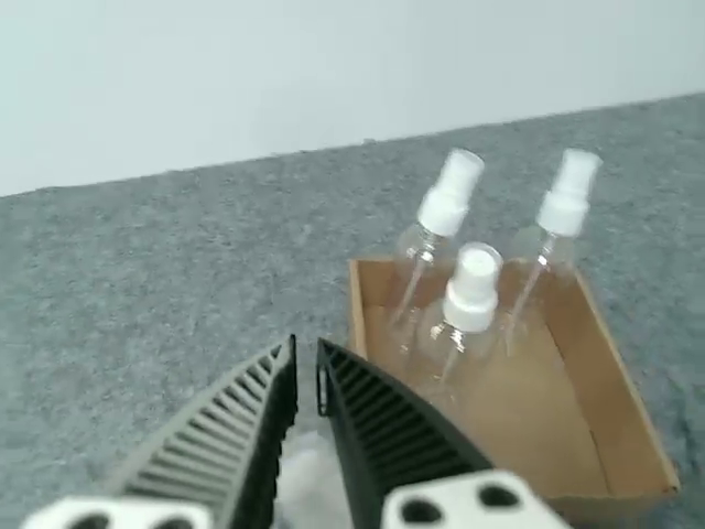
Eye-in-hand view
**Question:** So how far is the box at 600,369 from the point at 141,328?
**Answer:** 28.5 centimeters.

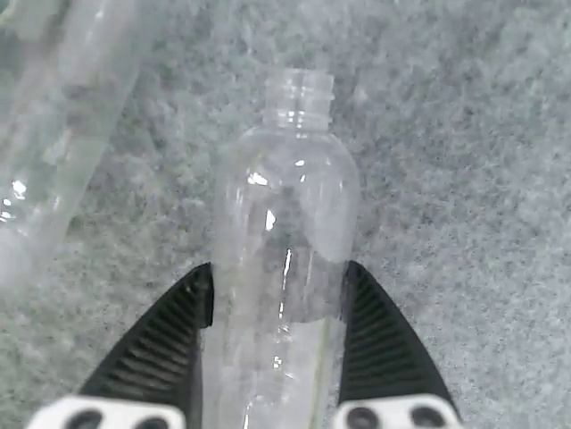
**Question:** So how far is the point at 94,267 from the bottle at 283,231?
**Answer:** 6.6 centimeters.

